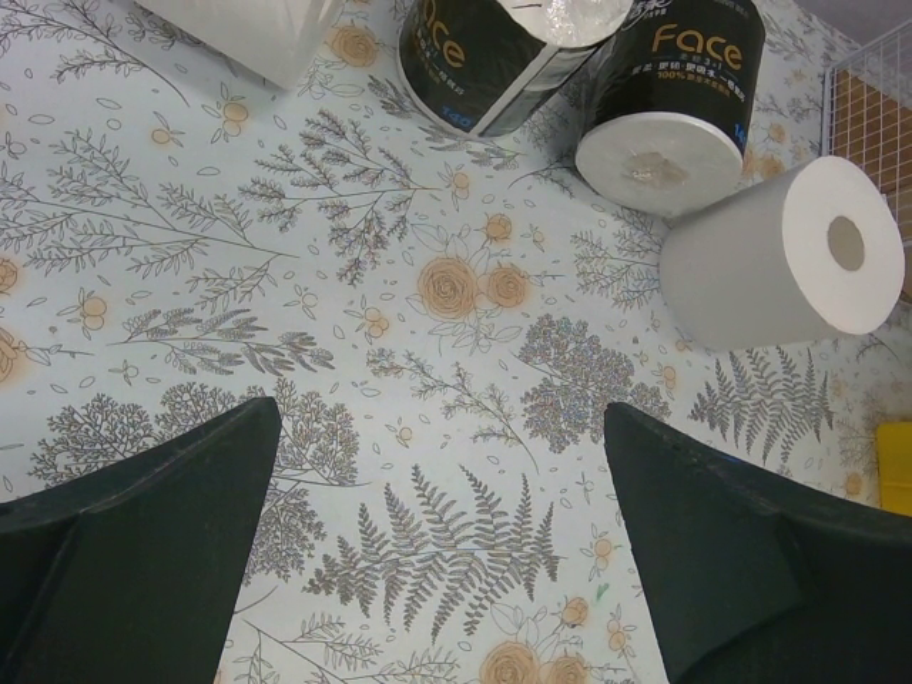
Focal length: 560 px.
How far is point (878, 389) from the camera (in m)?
0.49
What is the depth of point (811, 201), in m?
0.33
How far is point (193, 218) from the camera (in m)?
0.30
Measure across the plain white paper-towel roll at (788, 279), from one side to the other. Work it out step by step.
Physical size ~ 10.4 cm
Opposite edges: (749, 188), (814, 340)
Size in the image = sqrt((814 - 749)**2 + (340 - 188)**2) = 165 px
